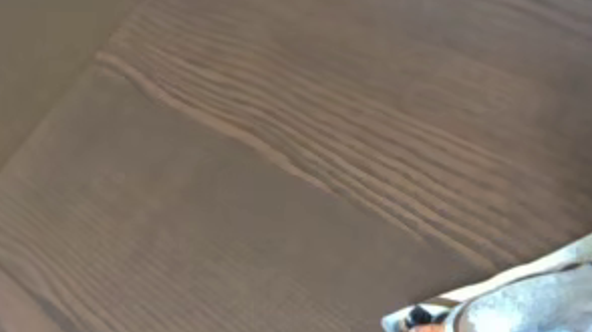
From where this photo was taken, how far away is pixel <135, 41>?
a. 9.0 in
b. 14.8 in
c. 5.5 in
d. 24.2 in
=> d
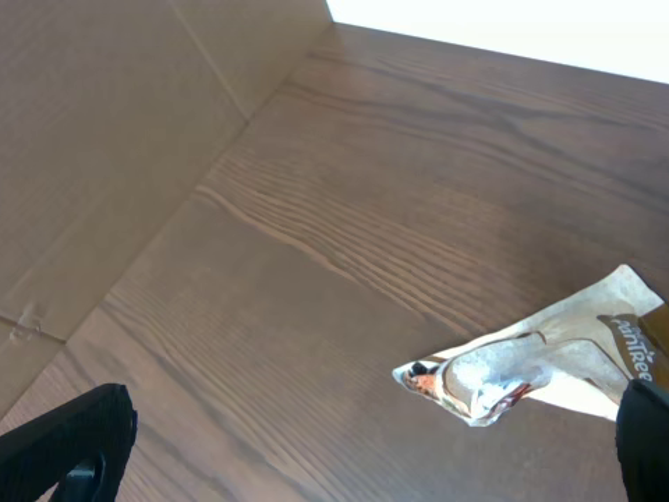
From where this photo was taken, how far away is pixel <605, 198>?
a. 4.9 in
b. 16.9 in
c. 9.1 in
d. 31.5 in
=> b
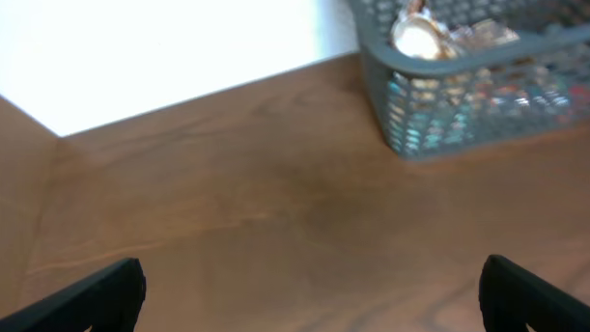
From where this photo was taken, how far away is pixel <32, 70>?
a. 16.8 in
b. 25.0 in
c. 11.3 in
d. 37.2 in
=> b
